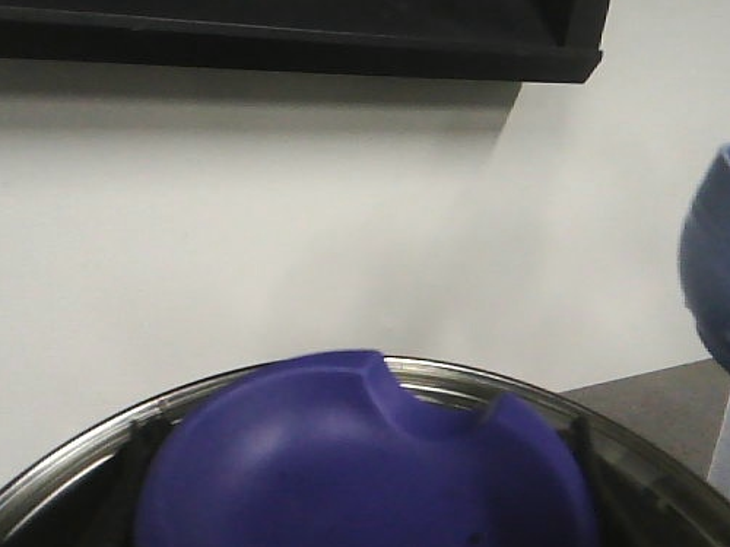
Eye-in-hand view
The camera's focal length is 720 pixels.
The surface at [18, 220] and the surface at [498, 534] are 0.394 m apart.
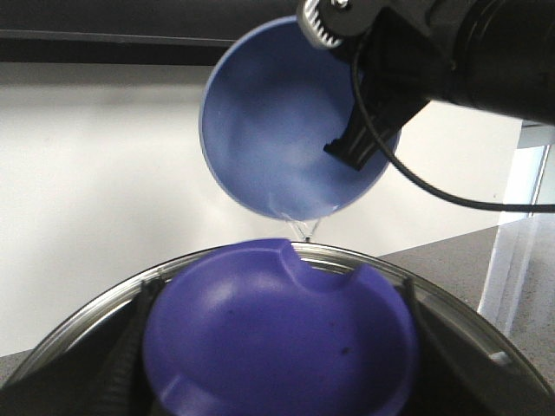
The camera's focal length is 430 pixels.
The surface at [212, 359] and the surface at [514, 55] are 0.173 m apart.
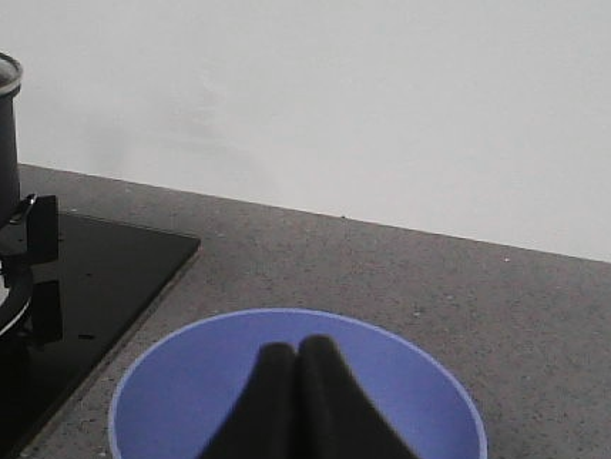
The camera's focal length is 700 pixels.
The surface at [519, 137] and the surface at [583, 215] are 0.091 m apart.
